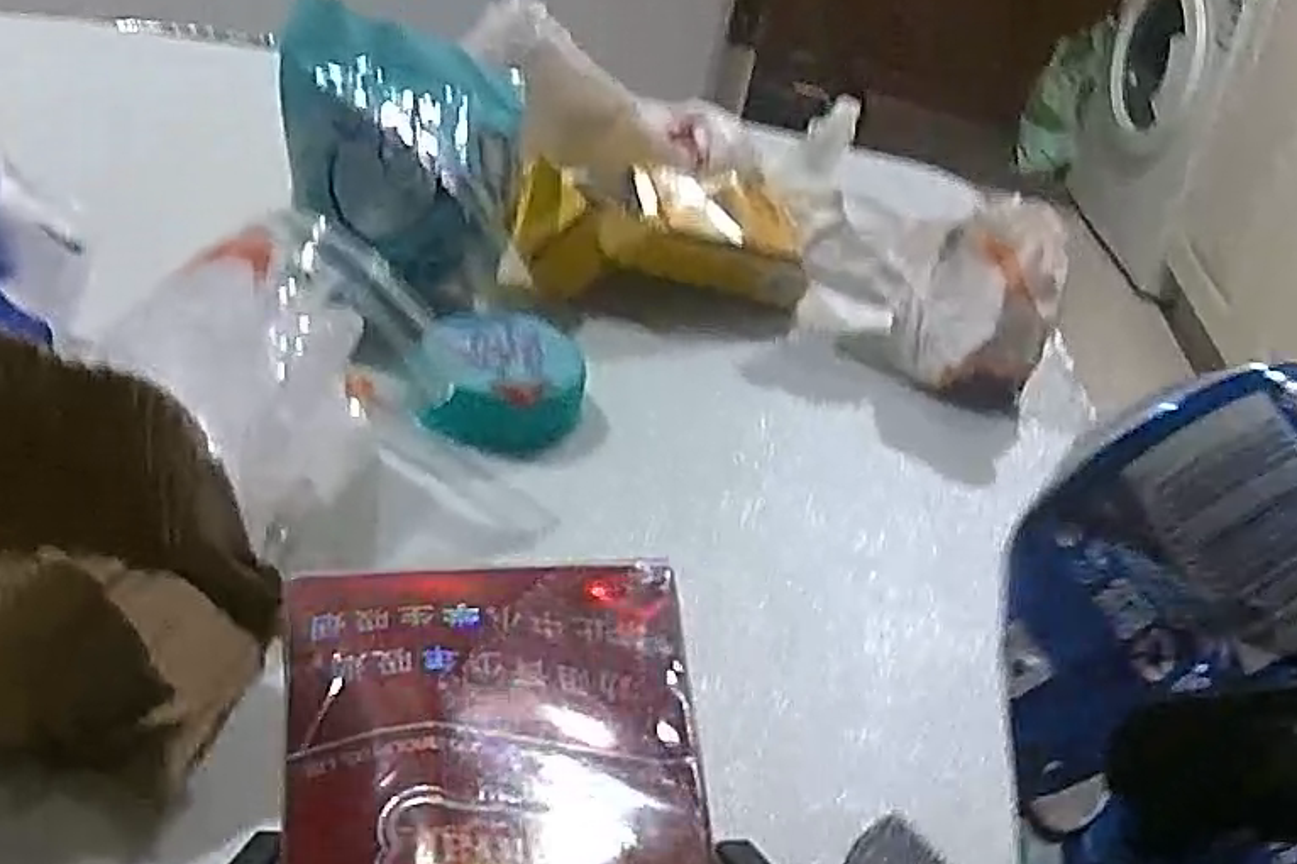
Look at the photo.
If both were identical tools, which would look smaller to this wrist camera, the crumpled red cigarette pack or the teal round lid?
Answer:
the teal round lid
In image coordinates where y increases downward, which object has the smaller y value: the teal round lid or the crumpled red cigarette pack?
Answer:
the teal round lid
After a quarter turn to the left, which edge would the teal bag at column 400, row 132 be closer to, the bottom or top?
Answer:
bottom
